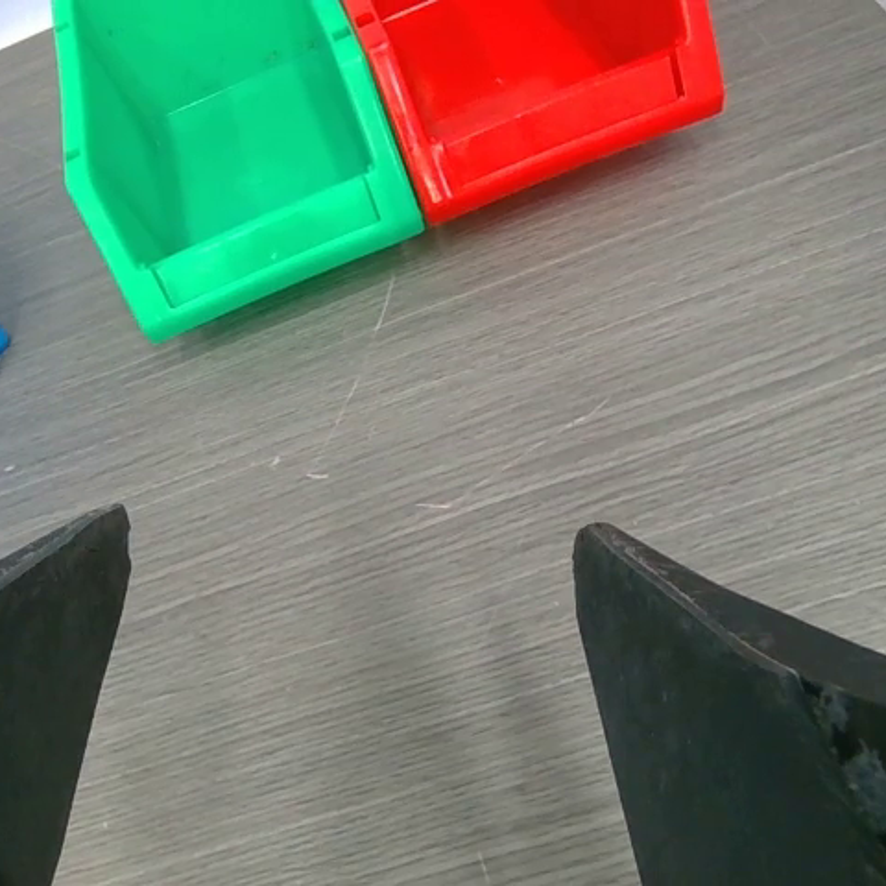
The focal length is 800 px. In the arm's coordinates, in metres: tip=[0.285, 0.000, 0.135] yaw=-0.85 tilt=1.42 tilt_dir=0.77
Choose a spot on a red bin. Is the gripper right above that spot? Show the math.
Red bin: pixel (523, 65)
Spot straight below the gripper: (468, 689)
Gap right in the picture ≈ 0.046 m
Gap up in the picture ≈ 0.283 m
Picture right, in the arm's axes = (cos(yaw), sin(yaw)) = (cos(-0.85), sin(-0.85)) = (0.660, -0.751)
Picture up, in the arm's axes = (-sin(yaw), cos(yaw)) = (0.751, 0.660)
Move = gap right · picture right + gap up · picture up = 0.046 · (0.660, -0.751) + 0.283 · (0.751, 0.660) = (0.243, 0.152) m
New position = tip + move = (0.285, 0.000) + (0.243, 0.152) = (0.528, 0.152) m
Distance to move = √(0.243² + 0.152²) = 0.287 m
Lined up (within 0.02 m)? 0.287 ≥ 0.02, so no
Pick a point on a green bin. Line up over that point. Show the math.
Green bin: pixel (235, 174)
Spot straight below the gripper: (468, 689)
Gap right in the picture ≈ -0.096 m
Gap up in the picture ≈ 0.251 m
Picture right, in the arm's axes = (cos(yaw), sin(yaw)) = (cos(-0.85), sin(-0.85)) = (0.660, -0.751)
Picture up, in the arm's axes = (-sin(yaw), cos(yaw)) = (0.751, 0.660)
Move = gap right · picture right + gap up · picture up = -0.096 · (0.660, -0.751) + 0.251 · (0.751, 0.660) = (0.125, 0.238) m
New position = tip + move = (0.285, 0.000) + (0.125, 0.238) = (0.410, 0.238) m
Distance to move = √(0.125² + 0.238²) = 0.269 m
Lined up before moving (within 0.02 m)? 0.269 ≥ 0.02, so no
